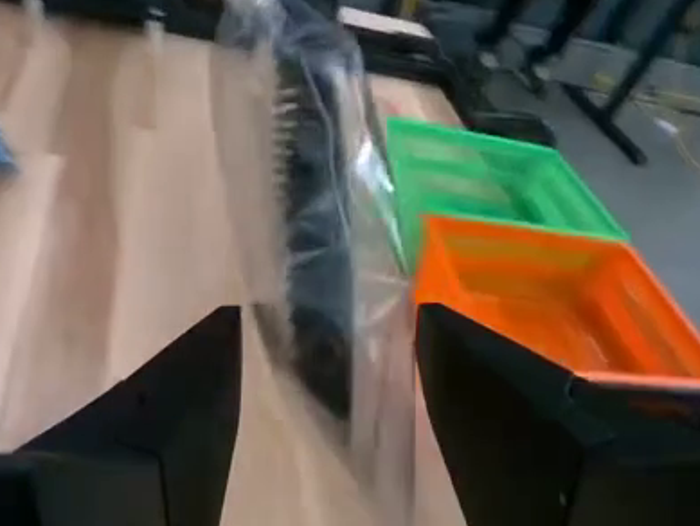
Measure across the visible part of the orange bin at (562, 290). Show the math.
Physical size ~ 15.8 cm
Edges: (417, 282), (692, 325)
Size in pixels = sqrt((692 - 417)**2 + (325 - 282)**2) = 278 px
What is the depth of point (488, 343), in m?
0.086
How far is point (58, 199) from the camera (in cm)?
35.8
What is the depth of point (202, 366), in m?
0.077
